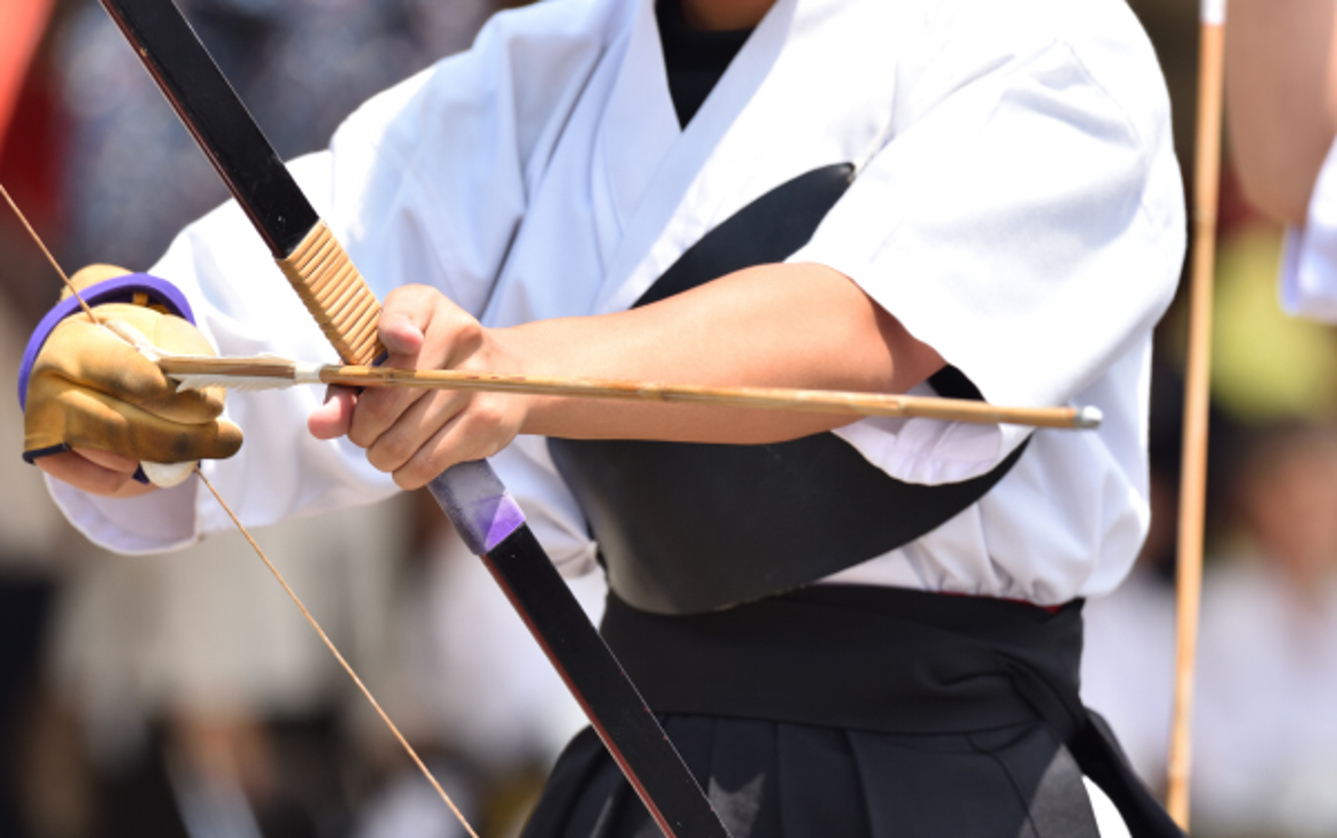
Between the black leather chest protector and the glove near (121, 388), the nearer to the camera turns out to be the glove.
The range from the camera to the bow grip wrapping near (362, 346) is 100.6 cm.
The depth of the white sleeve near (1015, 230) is 110.4 cm.
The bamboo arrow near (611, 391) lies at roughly 92.3 cm from the camera.
